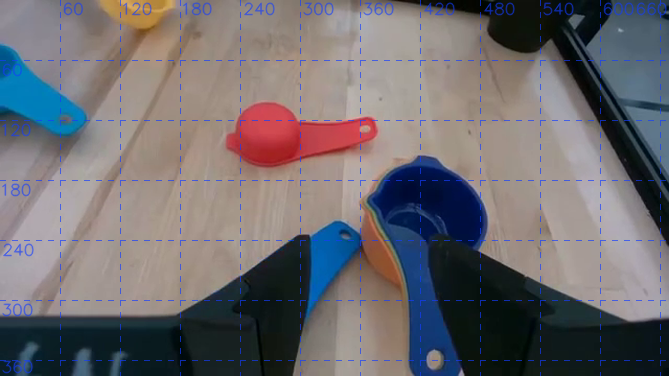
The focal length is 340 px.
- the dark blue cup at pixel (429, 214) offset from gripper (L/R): right 0.062 metres
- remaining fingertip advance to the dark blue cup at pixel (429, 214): 0.147 metres
